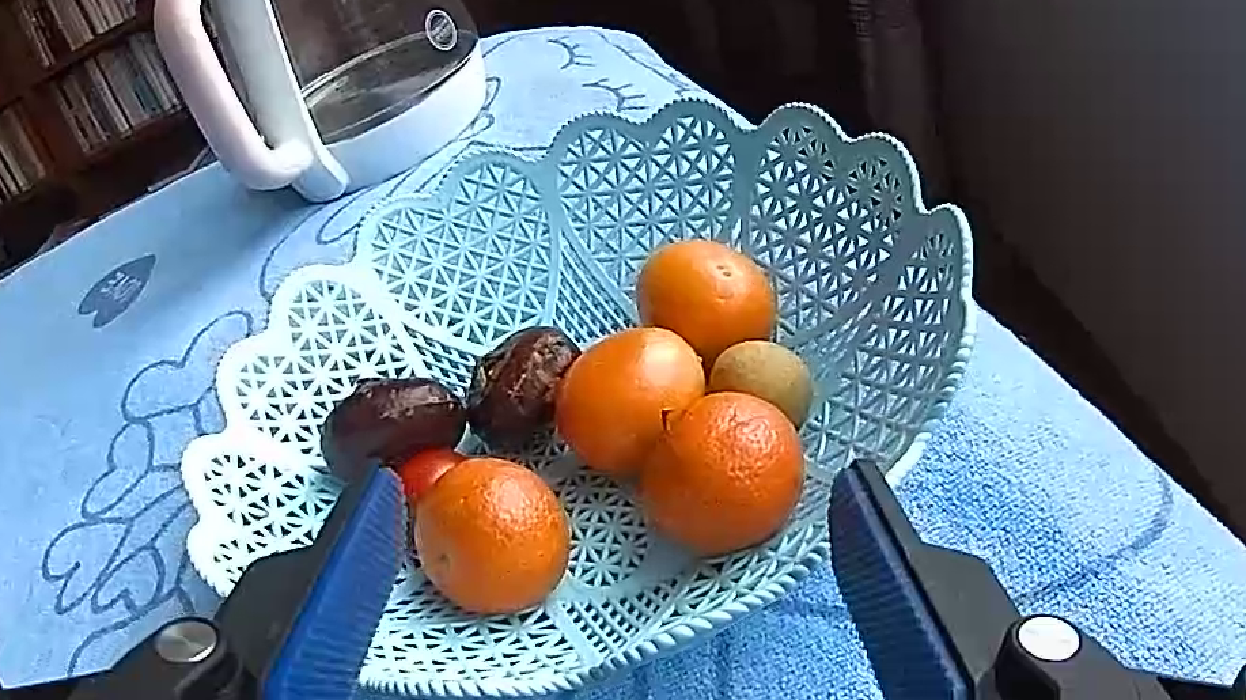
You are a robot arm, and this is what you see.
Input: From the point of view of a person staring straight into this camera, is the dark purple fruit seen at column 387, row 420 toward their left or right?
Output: right
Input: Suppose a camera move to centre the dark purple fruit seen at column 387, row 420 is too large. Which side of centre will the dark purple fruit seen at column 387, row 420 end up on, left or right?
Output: right
